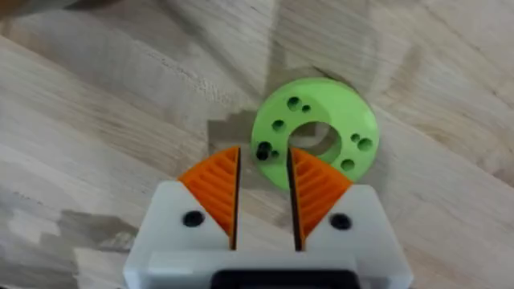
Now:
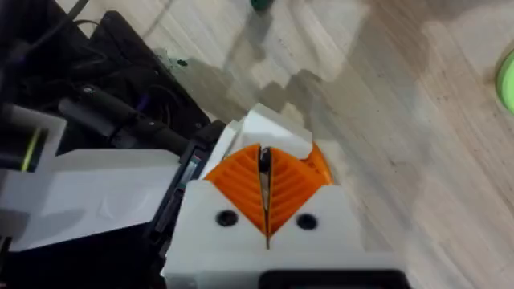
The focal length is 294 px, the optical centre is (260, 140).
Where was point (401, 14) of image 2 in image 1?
[116, 126]
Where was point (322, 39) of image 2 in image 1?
[58, 178]
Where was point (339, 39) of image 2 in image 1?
[75, 172]
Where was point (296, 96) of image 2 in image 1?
[80, 240]
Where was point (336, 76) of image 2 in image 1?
[103, 208]
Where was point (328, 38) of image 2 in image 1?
[63, 175]
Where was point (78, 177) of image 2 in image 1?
out of view
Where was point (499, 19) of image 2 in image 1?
[218, 98]
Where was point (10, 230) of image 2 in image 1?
out of view
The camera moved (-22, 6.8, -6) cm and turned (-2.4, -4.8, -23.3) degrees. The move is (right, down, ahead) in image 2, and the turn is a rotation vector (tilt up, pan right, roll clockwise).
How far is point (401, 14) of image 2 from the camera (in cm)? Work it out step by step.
In image 1: (116, 126)
Lens distortion: small
Without the rotation = (116, 126) rotated by (2.4, 4.8, 23.3) degrees = (163, 65)
Disparity in x = 163 - 401 = -238 px
Pixels from centre = 163 - 260 = -97 px
Depth = (focal length × move right - pixels from centre × move ahead) / disparity = (294 × (-22) - (-97) × (-6)) / (-238) = (-6468 - 582) / (-238) = -7050 / (-238) = 29.6 cm
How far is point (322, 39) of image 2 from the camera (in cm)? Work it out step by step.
In image 1: (58, 178)
Lens distortion: small
Without the rotation = (58, 178) rotated by (2.4, 4.8, 23.3) degrees = (95, 90)
Disparity in x = 95 - 322 = -227 px
Pixels from centre = 95 - 260 = -165 px
Depth = (focal length × move right - pixels from centre × move ahead) / disparity = (294 × (-22) - (-165) × (-6)) / (-227) = (-6468 - 990) / (-227) = -7458 / (-227) = 32.9 cm
